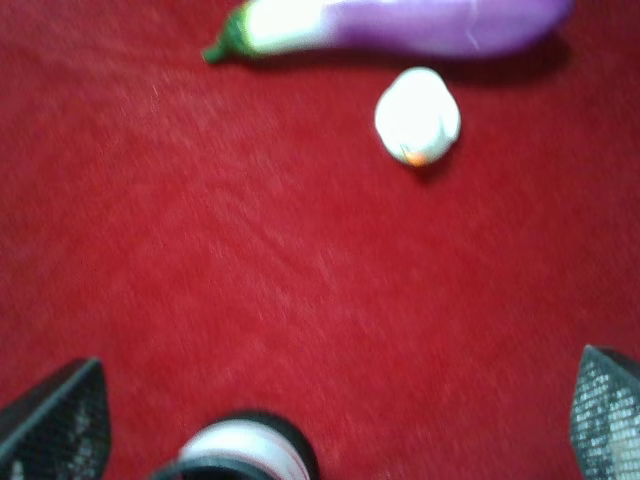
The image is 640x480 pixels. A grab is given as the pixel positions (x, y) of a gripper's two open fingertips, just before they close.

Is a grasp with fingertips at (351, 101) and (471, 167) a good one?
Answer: Yes

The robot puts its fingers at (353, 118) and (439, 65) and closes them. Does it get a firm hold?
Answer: No

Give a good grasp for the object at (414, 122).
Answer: [[363, 100], [472, 144]]

